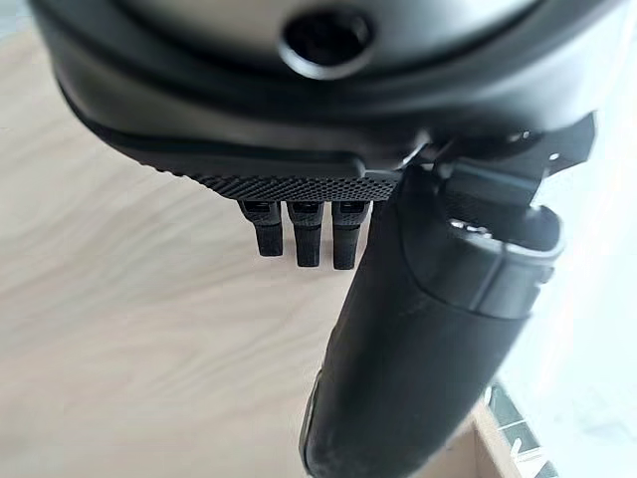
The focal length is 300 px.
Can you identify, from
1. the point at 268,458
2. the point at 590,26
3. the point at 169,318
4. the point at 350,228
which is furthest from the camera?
the point at 268,458

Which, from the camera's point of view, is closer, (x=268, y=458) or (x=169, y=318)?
(x=169, y=318)

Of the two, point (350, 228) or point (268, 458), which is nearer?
point (350, 228)

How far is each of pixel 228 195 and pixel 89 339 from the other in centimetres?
16.8

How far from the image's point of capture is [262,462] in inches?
10.36

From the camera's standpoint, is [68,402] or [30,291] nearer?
[30,291]

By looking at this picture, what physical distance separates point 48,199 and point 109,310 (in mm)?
69

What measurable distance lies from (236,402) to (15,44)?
23.5 cm

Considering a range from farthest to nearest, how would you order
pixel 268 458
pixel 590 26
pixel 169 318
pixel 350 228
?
1. pixel 268 458
2. pixel 169 318
3. pixel 350 228
4. pixel 590 26

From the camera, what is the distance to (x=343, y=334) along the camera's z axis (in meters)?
0.069

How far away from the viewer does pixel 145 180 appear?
0.152 metres

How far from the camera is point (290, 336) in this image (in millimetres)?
208

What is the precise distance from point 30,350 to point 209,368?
0.349ft

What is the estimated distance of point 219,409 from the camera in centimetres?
22.8

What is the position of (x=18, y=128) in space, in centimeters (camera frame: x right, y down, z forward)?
(-14.3, -5.5, 13.5)

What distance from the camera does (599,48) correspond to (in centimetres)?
4.7

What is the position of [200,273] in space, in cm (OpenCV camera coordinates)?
(-7.8, 1.4, 17.8)

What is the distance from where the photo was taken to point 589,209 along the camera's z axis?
0.215m

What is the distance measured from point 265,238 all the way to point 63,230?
0.104 metres

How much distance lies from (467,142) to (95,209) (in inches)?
6.96

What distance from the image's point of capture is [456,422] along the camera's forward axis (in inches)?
2.67

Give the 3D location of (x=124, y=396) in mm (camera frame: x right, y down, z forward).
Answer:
(-144, 102, 209)

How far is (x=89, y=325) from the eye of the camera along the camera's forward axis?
0.597 feet
